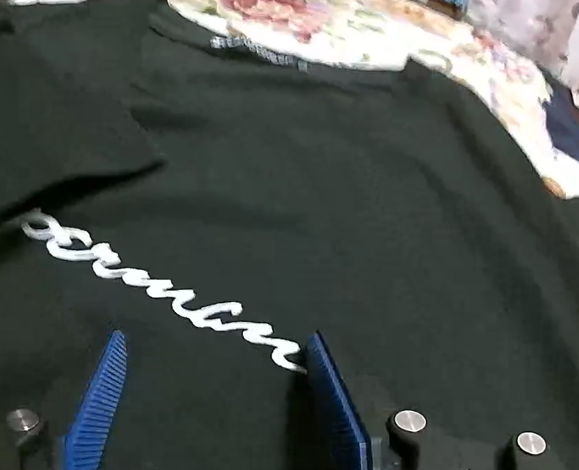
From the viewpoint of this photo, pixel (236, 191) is 6.1 inches away.
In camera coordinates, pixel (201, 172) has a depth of 6.3 inches.
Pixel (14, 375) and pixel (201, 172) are 3.8 inches apart.
